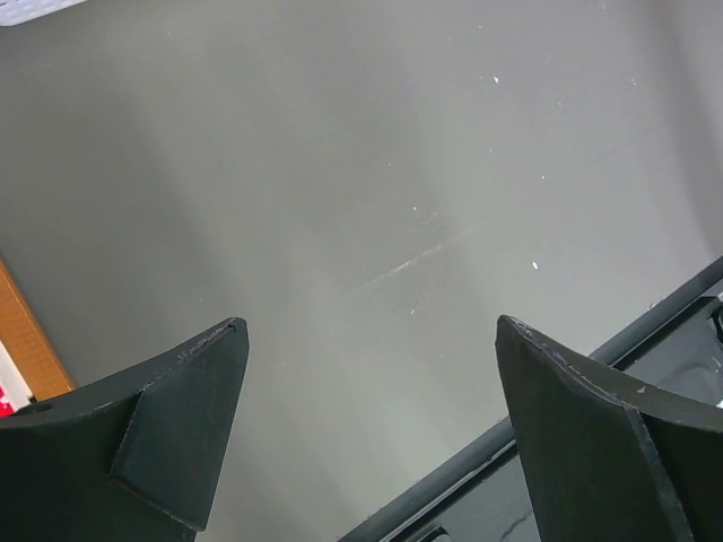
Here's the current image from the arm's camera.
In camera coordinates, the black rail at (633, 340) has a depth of 0.497 m.
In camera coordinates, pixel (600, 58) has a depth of 0.470 m.
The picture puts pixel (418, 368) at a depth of 0.403 m.
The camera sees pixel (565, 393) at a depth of 0.095 m.
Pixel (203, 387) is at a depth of 0.112 m.
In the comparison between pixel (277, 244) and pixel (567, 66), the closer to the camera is pixel (277, 244).
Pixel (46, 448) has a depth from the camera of 0.059 m.
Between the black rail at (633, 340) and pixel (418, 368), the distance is 0.273 m.
